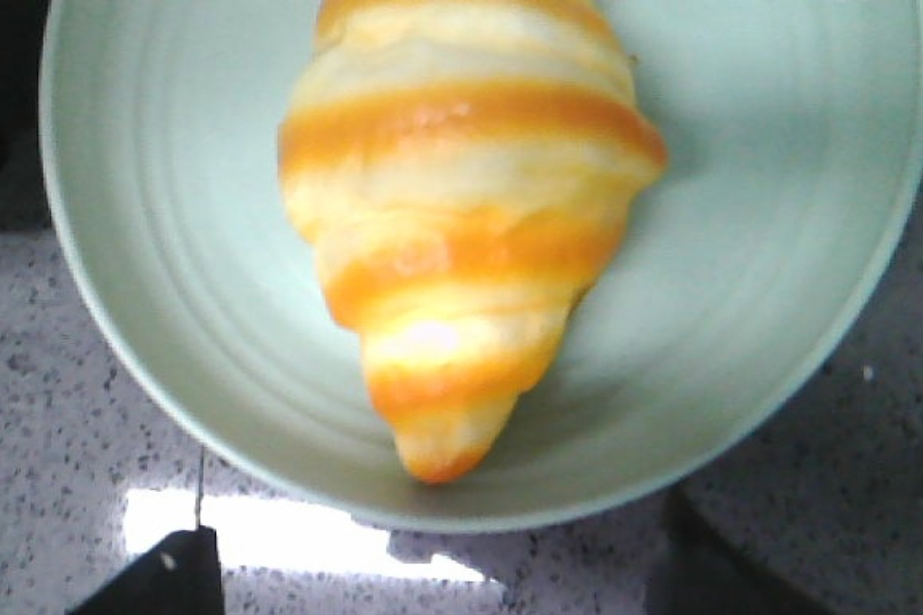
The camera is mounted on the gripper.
move needed by the fingertips to reach the bread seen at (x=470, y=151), gripper frame Right 0.3 inches, up 2.2 inches, forward 2.1 inches.
Lateral offset direction of the plate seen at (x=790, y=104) relative to the TCP: left or right? Right.
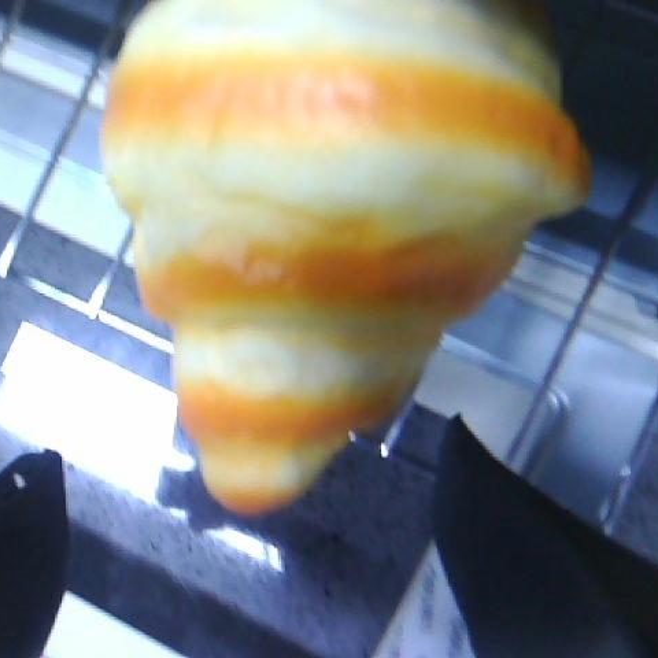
move needed by the fingertips to reach the bread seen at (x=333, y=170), gripper frame Right 0.4 inches, up 2.3 inches, back 0.4 inches.
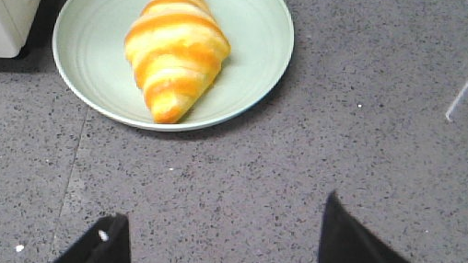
move needed by the fingertips to reach the plate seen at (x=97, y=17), gripper frame Left 4.3 inches, up 0.6 inches, forward 12.3 inches.
